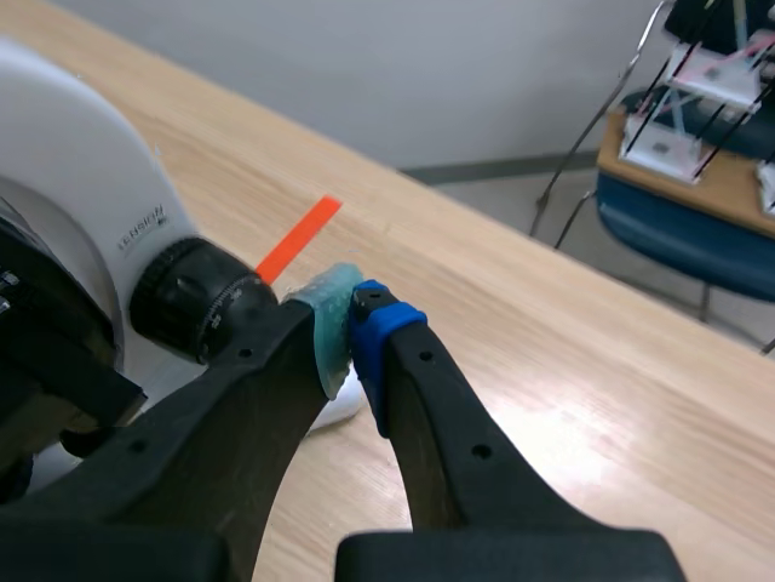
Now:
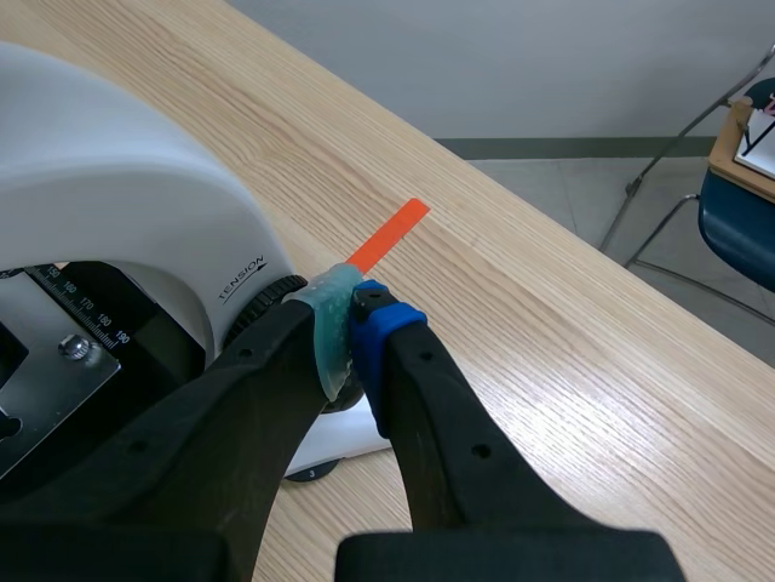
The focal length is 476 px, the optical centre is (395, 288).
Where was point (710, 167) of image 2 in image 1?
[600, 171]
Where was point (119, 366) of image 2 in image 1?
[8, 306]
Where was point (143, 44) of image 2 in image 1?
hidden
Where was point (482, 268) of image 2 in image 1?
[399, 251]
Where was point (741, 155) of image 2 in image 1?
[623, 156]
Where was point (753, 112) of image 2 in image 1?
[629, 116]
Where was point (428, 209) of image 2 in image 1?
[341, 203]
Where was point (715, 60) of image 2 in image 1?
[588, 81]
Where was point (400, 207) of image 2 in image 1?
[313, 205]
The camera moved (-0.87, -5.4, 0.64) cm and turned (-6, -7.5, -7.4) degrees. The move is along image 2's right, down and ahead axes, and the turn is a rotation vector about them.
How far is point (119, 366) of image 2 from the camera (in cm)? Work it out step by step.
In image 1: (8, 306)
Lens distortion: small
Without the rotation = (8, 306) rotated by (6, 7.5, 7.4) degrees = (104, 215)
Shift in y = 215 - 366 = -151 px
Pixels from centre = 215 - 288 = -73 px
Depth = (focal length * move down - pixels from centre * move ahead) / shift = (476 * (-5.4) - (-73) * 0.64) / (-151) = (-2570.4 - (-46.72)) / (-151) = -2523.68 / (-151) = 16.7 cm
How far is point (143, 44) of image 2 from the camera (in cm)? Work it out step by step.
In image 1: hidden, so can't triangulate
Estimated depth: about 48.6 cm
